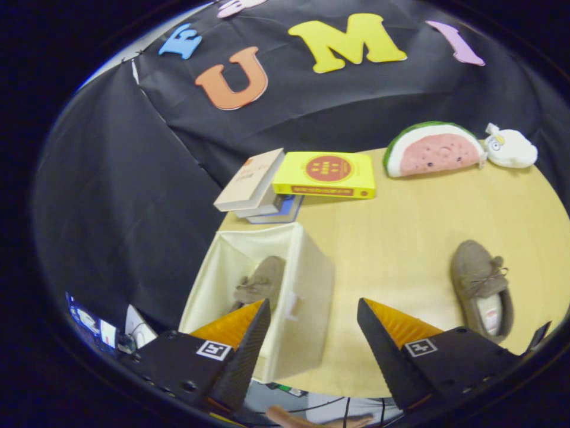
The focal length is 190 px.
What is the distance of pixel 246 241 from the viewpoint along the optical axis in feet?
1.108

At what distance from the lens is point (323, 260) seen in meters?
0.320

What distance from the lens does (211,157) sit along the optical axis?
93.0 cm

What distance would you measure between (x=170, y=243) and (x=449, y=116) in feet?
4.688

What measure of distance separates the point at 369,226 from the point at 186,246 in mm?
911

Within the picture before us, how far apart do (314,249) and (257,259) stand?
6.31 inches

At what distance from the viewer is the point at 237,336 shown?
89 millimetres

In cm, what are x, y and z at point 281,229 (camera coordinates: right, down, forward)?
(-0.5, 2.5, 28.1)

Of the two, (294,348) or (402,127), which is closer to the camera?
(294,348)

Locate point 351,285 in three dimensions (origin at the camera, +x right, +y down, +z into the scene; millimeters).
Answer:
(120, 154, 319)

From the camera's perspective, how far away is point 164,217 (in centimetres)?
84.1

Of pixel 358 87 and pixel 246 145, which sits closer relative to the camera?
pixel 358 87

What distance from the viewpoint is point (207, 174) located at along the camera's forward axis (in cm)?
100.7

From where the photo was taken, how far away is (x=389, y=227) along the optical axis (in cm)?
36.6

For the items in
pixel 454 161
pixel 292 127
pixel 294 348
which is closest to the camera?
pixel 294 348

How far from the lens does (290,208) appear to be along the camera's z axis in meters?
0.520

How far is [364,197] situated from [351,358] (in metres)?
0.417
